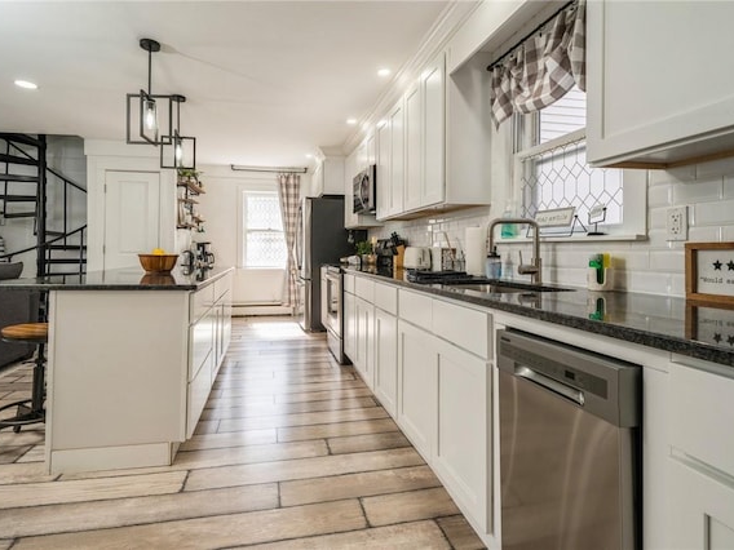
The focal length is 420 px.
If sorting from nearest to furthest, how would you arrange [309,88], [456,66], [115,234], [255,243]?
[456,66] → [309,88] → [115,234] → [255,243]

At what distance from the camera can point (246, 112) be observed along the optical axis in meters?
4.37

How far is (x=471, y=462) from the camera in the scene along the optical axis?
60.4 inches

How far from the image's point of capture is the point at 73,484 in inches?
74.7

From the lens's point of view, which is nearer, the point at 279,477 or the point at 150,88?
the point at 279,477

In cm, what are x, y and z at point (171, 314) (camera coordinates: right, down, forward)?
(-98, 20, 210)

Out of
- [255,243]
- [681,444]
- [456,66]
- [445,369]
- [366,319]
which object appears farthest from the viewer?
[255,243]

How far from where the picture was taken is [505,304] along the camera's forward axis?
1325mm

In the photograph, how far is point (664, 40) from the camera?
115 cm

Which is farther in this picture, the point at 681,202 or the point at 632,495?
the point at 681,202

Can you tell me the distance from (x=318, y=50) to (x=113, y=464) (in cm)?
285

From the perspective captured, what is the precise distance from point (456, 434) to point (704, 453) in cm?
99

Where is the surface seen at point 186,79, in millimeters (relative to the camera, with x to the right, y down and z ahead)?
(-1507, -1633, 3506)

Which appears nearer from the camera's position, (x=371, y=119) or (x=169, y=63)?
(x=169, y=63)

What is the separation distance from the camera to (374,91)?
376 centimetres

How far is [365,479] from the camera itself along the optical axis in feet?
6.50

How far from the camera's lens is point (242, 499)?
181cm

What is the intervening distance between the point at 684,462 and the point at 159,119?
5.11 metres

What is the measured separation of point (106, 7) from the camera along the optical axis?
2.49 meters

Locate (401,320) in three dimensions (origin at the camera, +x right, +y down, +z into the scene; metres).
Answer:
(0.19, 0.25, 2.33)

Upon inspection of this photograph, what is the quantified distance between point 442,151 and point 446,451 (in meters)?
1.76

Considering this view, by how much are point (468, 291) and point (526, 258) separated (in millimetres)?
741

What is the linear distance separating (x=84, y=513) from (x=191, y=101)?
3533 mm
